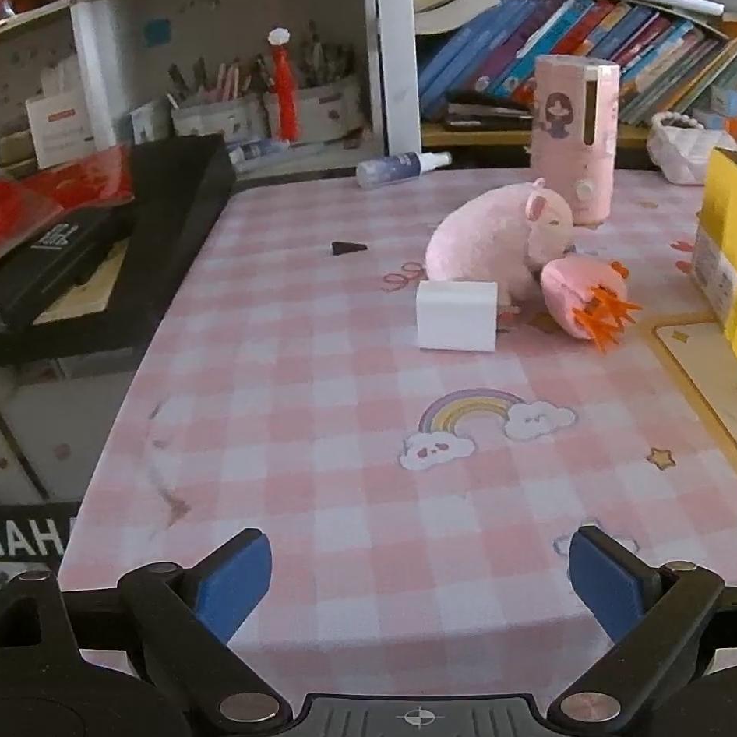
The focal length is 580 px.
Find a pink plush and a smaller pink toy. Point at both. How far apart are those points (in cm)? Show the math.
Pink plush: at (508, 230), depth ≈ 36.5 cm
Smaller pink toy: at (586, 293), depth ≈ 35.3 cm
Gap in the image plane ≈ 6.4 cm
Depth gap = 36.5 - 35.3 = 1.2 cm
Total distance = √(gap in the image plane² + depth gap²) = √(6.4² + 1.2²) = 6.5 cm
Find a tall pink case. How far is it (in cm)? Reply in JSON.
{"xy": [577, 93], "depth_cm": 45.9}
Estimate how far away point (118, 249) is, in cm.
50.7
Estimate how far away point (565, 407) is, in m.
0.34
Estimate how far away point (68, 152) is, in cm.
68.1
